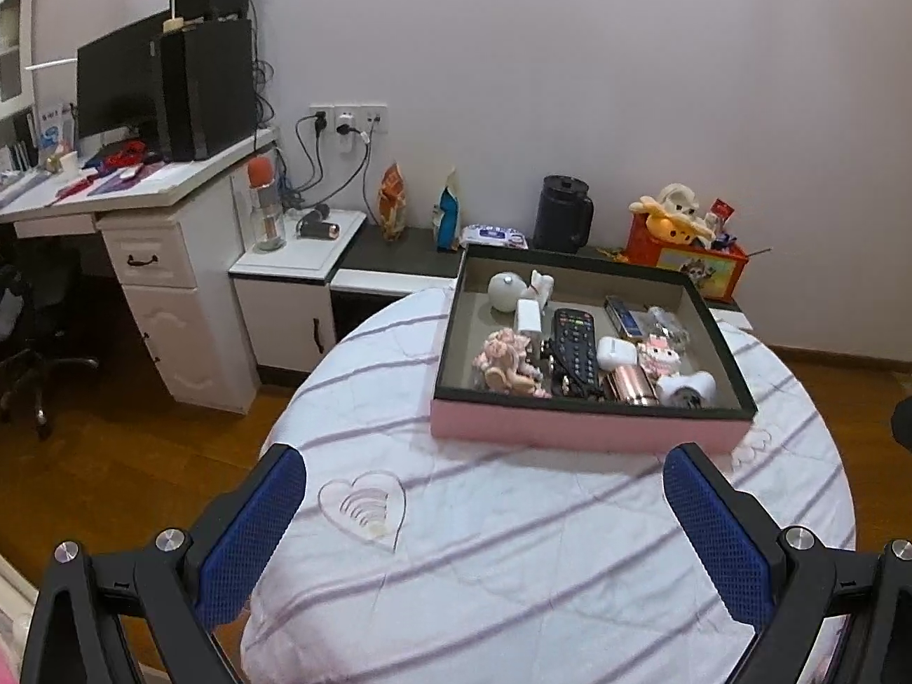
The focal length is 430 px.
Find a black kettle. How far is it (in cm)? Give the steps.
Location: (562, 212)
Edge pixels: (537, 209), (592, 219)
Span in pixels = √((592 - 537)² + (219 - 209)²) = 56 px
True span ≈ 16.0 cm
Distance from the camera = focal length × true span / span in pixels = 430 × 16.0 / 56 = 122.9 cm
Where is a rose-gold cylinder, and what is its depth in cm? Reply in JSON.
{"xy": [625, 385], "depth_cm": 35.7}
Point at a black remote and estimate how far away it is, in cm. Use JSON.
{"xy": [574, 345], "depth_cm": 42.9}
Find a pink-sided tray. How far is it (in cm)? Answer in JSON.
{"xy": [583, 431], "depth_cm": 33.5}
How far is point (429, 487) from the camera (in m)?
0.31
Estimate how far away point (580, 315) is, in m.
0.48
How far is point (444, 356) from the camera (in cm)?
35.3
